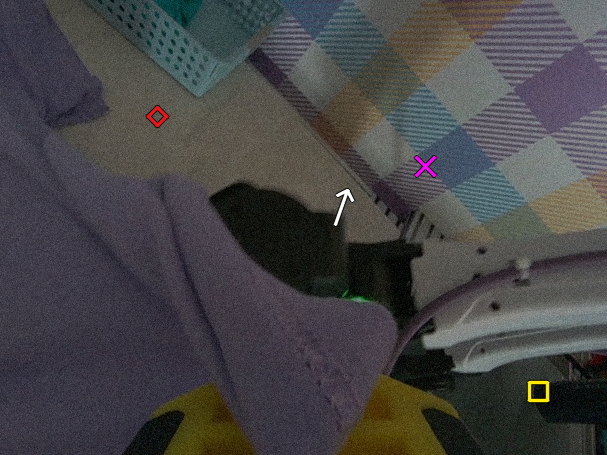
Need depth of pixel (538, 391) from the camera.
69.0 centimeters
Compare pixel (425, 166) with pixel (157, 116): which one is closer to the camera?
Pixel (157, 116)
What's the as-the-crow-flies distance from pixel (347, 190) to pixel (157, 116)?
31.5 centimeters
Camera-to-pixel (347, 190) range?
63.1 centimeters
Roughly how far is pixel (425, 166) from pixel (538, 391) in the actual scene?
47.3 centimeters
